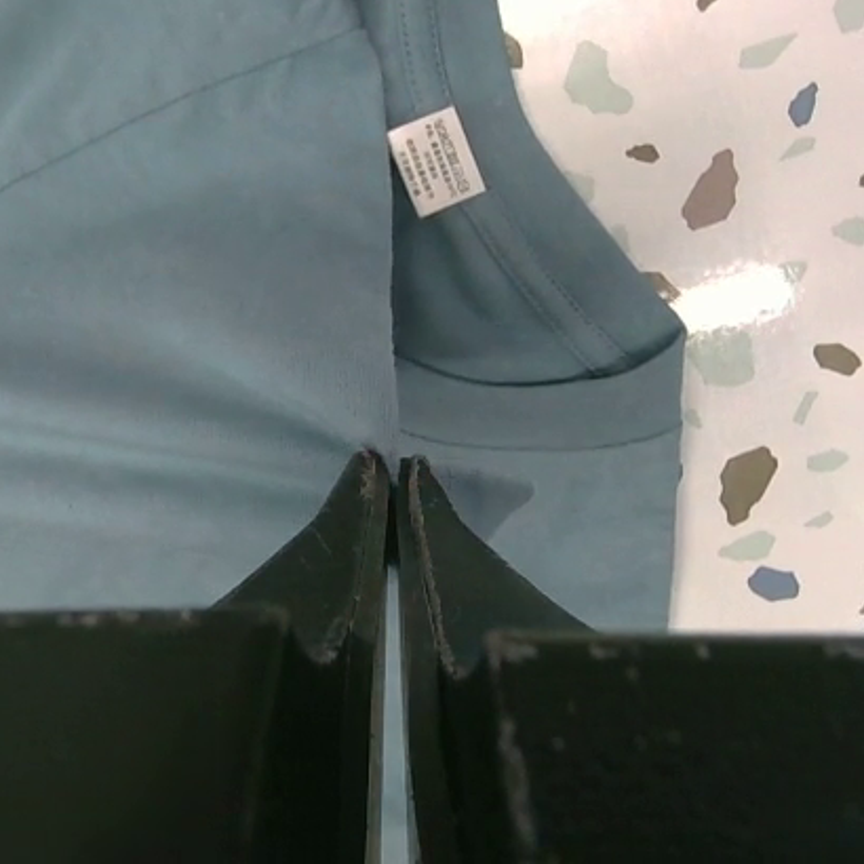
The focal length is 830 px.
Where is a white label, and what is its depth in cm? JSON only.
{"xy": [433, 156], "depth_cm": 22.8}
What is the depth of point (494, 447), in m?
0.256
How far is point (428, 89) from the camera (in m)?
0.229
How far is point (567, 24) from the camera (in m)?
0.222
